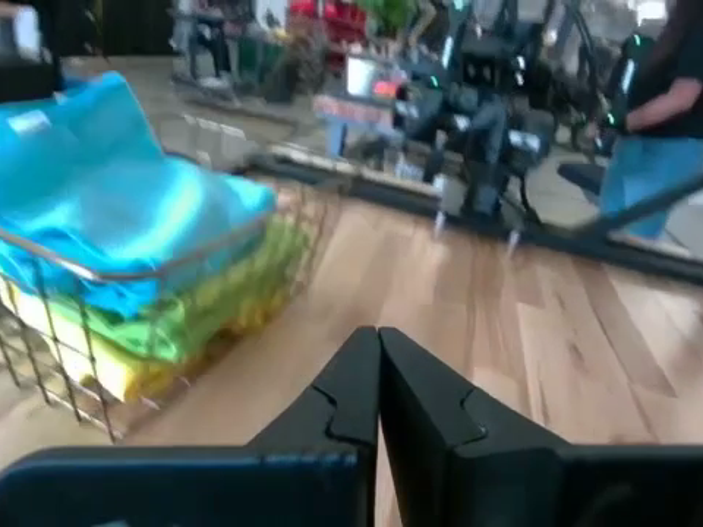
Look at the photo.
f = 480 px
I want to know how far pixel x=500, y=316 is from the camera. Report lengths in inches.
The camera is 19.0 in from pixel x=500, y=316.
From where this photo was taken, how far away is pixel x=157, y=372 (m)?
Its depth is about 0.279 m.
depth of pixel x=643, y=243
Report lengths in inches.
Depth: 28.8 in.
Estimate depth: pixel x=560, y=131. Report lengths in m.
I'd say 0.523 m.
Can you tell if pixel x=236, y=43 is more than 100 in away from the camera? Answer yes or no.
yes
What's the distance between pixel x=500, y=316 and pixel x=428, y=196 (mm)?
316 mm
